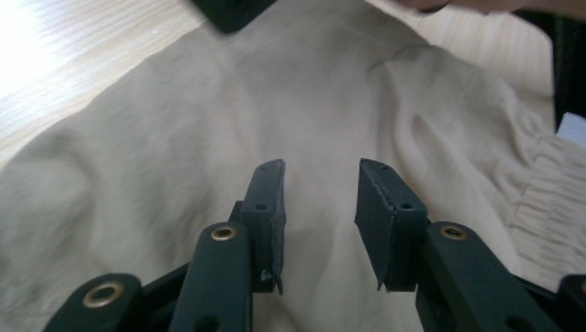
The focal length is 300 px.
From the viewpoint of this photo, the spot at (342, 242) is 0.138m away.
Out of the spot at (391, 147) and the spot at (360, 240), the one further from the camera is the spot at (391, 147).
The camera sees the spot at (201, 204) at a depth of 0.126m.
Relative to the camera, the spot at (278, 94) sits at a depth of 0.182m.
Of the two, the spot at (162, 132) and the spot at (564, 195), the one nearest the camera is the spot at (162, 132).
The spot at (342, 242) and the spot at (360, 240) sit about 0.008m from each other.
